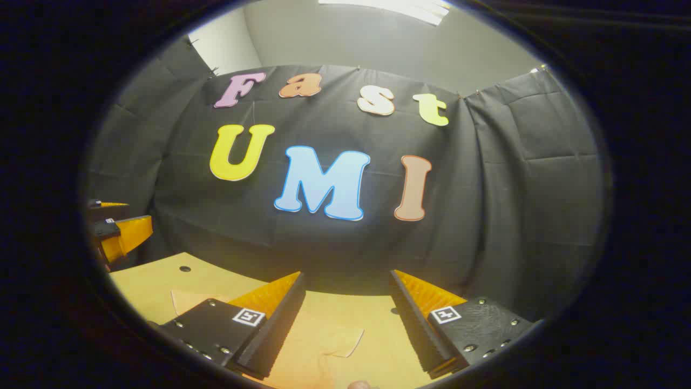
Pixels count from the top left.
Query: Depth estimate for the spot at (326, 78), please.
A. 91 mm
B. 762 mm
C. 185 mm
D. 376 mm
Result: B. 762 mm
Query: Quick one: depth of the spot at (402, 132)?
A. 367 mm
B. 190 mm
C. 1378 mm
D. 711 mm
Result: D. 711 mm
Query: Estimate how far from the lens the spot at (229, 189) is.
A. 320 mm
B. 1125 mm
C. 600 mm
D. 171 mm
Result: C. 600 mm
Query: What is the direct line distance between the spot at (229, 189) and the spot at (276, 219)?
A. 265 mm
B. 499 mm
Result: A. 265 mm
